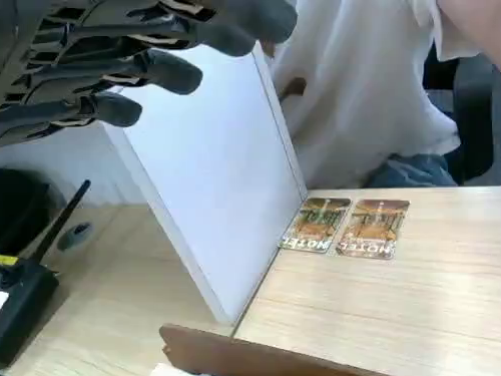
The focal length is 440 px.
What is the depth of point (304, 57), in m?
0.70
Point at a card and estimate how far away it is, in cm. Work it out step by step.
Location: (372, 233)
Edge pixels: (350, 220), (398, 235)
Apparent size = √((398 − 350)² + (235 − 220)²) = 50 px
True size ≈ 4.9 cm
Distance from the camera = focal length × true size ÷ apparent size = 440 × 4.9 ÷ 50 = 43.1 cm
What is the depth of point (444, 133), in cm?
75.1
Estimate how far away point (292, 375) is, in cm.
20.1
